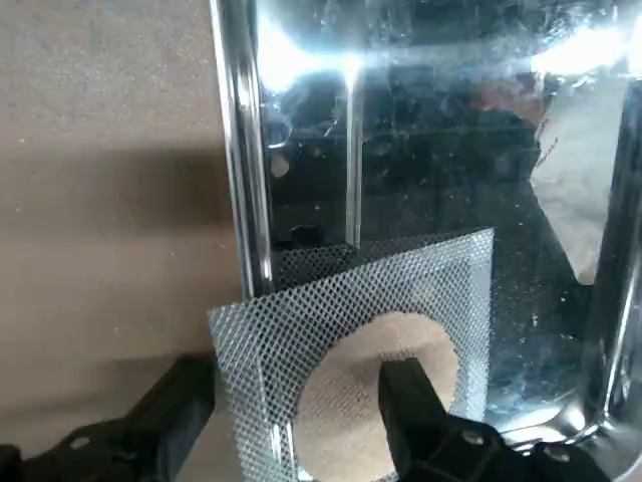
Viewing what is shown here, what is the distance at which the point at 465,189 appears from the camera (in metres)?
0.163

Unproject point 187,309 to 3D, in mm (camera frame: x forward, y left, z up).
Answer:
(149, 53, -25)

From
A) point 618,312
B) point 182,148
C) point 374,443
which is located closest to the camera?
point 182,148

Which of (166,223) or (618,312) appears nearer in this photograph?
(166,223)

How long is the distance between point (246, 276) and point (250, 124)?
5.7 cm

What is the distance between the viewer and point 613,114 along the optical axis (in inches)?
6.70

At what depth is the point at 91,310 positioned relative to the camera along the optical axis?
14.1 cm

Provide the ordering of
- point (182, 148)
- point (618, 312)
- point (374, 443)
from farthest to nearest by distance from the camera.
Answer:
point (618, 312)
point (374, 443)
point (182, 148)

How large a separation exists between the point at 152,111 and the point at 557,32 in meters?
0.157

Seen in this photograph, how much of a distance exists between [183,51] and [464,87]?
10.4cm

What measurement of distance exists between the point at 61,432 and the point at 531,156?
223 mm

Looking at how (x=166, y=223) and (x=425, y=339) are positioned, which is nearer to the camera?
(x=166, y=223)

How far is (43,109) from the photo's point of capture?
12.1 cm

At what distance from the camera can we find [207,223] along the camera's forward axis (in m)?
0.142

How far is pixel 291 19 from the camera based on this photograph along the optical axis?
0.426 ft

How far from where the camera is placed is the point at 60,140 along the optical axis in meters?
0.124

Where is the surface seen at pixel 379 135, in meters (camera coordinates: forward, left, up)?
(0.148, -0.021, 0.042)

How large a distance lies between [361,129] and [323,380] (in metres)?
0.096

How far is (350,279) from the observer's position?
145 millimetres

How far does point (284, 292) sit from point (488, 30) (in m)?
0.125

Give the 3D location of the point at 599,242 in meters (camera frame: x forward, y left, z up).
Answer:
(0.189, -0.135, 0.001)

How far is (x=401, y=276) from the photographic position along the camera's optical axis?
0.154m

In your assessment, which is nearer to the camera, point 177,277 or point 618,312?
point 177,277
